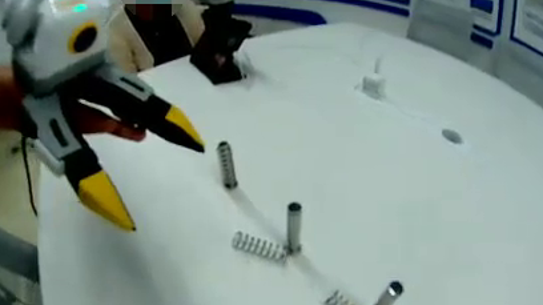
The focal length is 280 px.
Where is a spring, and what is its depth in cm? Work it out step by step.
Position in the image: (253, 245)
Opposite edges: (234, 239), (286, 255)
Size in pixels = sqrt((286 - 234)**2 + (255 - 239)**2) = 54 px
Real size ~ 5.2 cm
Distance = focal length * real size / size in pixels = 280 * 5.2 / 54 = 27.0 cm
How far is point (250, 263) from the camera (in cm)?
24.8
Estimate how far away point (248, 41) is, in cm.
78.7
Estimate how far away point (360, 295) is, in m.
0.21
